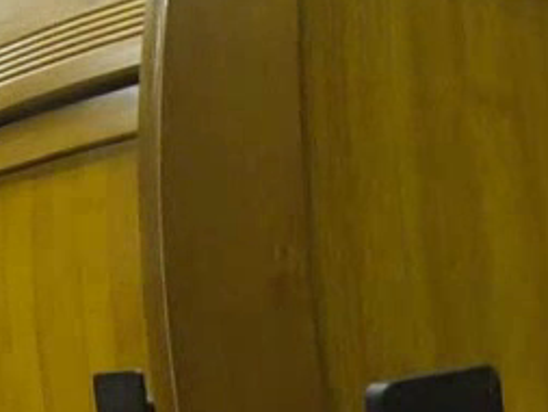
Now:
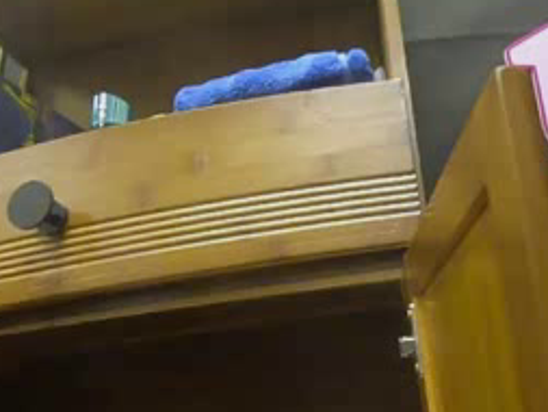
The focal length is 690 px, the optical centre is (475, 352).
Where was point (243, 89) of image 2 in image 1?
out of view
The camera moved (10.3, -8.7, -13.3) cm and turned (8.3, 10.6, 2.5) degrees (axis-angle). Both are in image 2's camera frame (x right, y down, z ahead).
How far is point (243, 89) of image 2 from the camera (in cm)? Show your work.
Same point in image 1: out of view, so can't triangulate
Depth ≈ 53.3 cm
